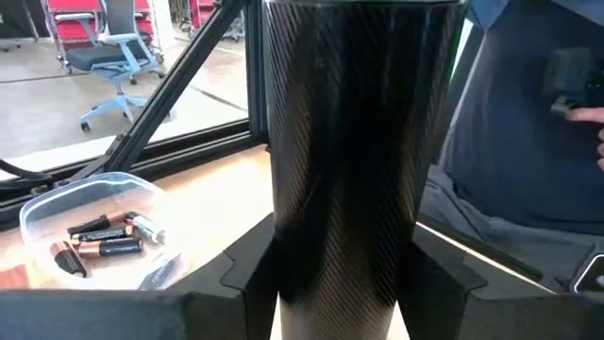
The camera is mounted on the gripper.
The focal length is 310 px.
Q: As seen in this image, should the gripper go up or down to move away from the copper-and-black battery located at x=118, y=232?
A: up
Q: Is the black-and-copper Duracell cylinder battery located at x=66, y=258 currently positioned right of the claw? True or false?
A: false
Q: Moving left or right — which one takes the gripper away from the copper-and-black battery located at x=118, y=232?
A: right
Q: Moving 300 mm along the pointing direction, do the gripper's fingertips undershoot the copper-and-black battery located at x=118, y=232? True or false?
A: false
